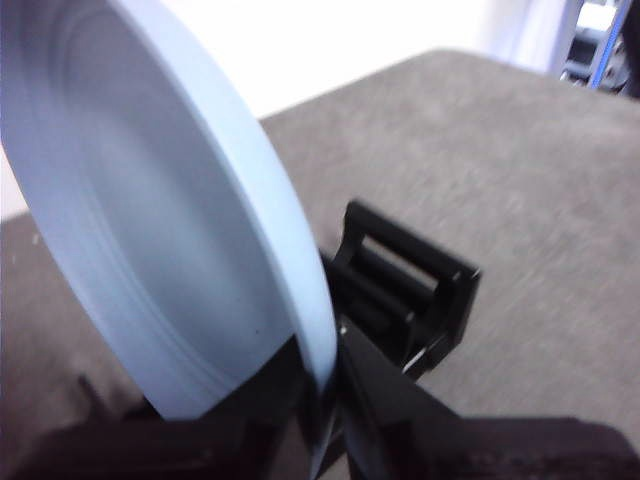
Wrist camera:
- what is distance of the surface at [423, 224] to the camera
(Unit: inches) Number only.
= 18.2
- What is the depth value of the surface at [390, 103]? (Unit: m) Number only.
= 0.667
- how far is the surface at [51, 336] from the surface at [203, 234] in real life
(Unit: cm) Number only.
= 28.5
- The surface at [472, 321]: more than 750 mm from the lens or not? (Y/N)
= N
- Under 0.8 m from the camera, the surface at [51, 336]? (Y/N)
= Y
